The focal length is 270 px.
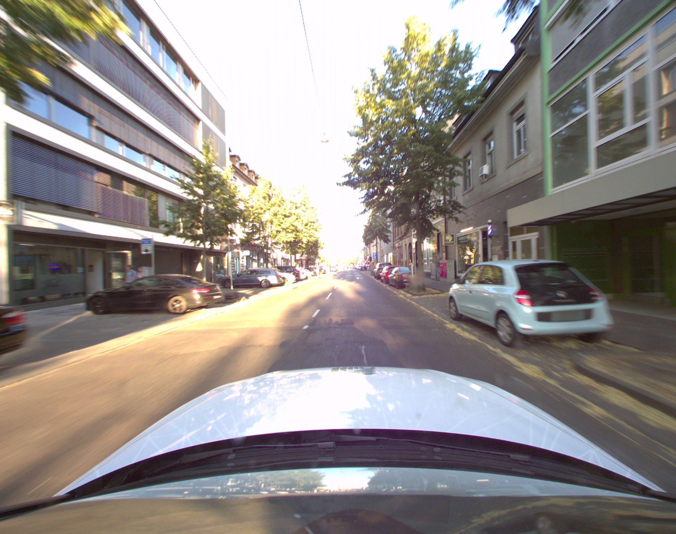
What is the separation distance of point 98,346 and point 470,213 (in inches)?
642

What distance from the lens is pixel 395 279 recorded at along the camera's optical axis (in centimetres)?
1768

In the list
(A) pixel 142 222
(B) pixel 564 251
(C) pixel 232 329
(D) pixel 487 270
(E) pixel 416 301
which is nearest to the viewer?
(D) pixel 487 270

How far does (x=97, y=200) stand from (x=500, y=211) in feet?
63.3

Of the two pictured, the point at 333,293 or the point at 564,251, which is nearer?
the point at 564,251

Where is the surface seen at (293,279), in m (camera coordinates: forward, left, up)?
(25.58, 4.05, -1.17)

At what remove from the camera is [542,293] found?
14.7 ft

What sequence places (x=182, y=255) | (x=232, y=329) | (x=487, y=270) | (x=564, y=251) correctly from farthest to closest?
(x=182, y=255), (x=564, y=251), (x=232, y=329), (x=487, y=270)

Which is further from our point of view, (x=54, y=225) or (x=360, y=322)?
(x=54, y=225)

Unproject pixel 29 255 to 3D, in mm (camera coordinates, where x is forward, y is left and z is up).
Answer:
(13262, 14272, 521)

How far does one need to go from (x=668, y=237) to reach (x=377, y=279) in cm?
2196

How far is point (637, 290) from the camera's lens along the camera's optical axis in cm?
866

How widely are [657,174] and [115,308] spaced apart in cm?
1503

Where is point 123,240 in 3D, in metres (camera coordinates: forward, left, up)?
(14.88, 11.33, 1.41)

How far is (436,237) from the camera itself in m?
21.2

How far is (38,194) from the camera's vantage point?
11145mm

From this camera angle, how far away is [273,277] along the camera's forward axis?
2096 centimetres

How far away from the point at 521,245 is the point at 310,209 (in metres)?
26.6

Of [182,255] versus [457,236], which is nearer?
[457,236]

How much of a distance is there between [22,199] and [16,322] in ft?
31.8

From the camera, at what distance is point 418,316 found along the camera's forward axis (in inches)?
311

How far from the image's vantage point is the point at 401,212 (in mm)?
15674

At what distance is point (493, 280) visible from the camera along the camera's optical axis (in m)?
5.34
